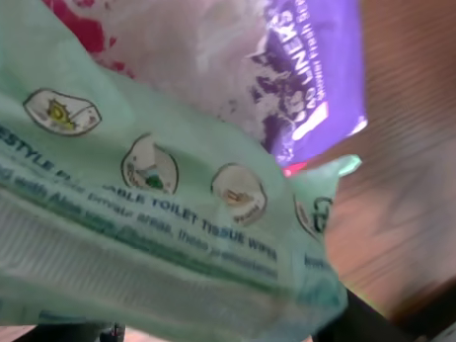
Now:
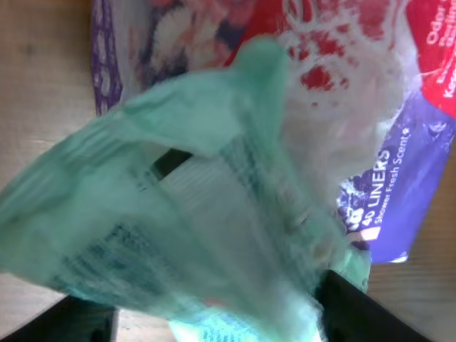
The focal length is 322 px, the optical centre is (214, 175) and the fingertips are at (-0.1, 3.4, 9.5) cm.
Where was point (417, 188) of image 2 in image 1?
[341, 37]
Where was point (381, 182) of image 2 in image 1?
[300, 50]
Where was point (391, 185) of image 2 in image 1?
[313, 48]
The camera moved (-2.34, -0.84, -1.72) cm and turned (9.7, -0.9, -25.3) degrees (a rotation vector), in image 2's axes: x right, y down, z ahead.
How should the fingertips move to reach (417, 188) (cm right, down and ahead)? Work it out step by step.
Same point in image 1: (341, 37)
Lens distortion: small
With the camera's turn undone = (341, 37) rotated by (-9.7, 0.9, 25.3) degrees = (375, 160)
Disparity in x = 375 − 417 = -42 px
Pixels from centre = 375 − 214 = 161 px
Depth = (focal length × move right − pixels from centre × move ahead) ÷ disparity = (322 × (-2.34) − 161 × (-1.72)) ÷ (-42) = (-753.48 − (-276.92)) ÷ (-42) = -476.56 ÷ (-42) = 11.3 cm
Right of the camera = (x − centre x) × depth ÷ focal length = (417 − 214) × 11.3 ÷ 322 = 7.1 cm
Down from the camera = (y − centre y) × depth ÷ focal length = (188 − 175) × 11.3 ÷ 322 = 0.5 cm
From the fingertips = (right, down, depth) − fingertips = (7.1, 0.5, 11.3) − (-0.1, 3.4, 9.5) = (7.2, -2.9, 1.8) cm
Between the fingers? no
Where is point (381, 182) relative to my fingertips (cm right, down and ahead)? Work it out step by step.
Same point in image 1: (300, 50)
Lens distortion: small
With the camera's turn undone = (300, 50) rotated by (-9.7, 0.9, 25.3) degrees = (334, 154)
Disparity in x = 334 − 381 = -47 px
Pixels from centre = 334 − 214 = 120 px
Depth = (focal length × move right − pixels from centre × move ahead) ÷ disparity = (322 × (-2.34) − 120 × (-1.72)) ÷ (-47) = (-753.48 − (-206.4)) ÷ (-47) = -547.08 ÷ (-47) = 11.6 cm
Right of the camera = (x − centre x) × depth ÷ focal length = (381 − 214) × 11.6 ÷ 322 = 6.0 cm
Down from the camera = (y − centre y) × depth ÷ focal length = (182 − 175) × 11.6 ÷ 322 = 0.3 cm
From the fingertips = (right, down, depth) − fingertips = (6.0, 0.3, 11.6) − (-0.1, 3.4, 9.5) = (6.1, -3.1, 2.1) cm
Between the fingers? no
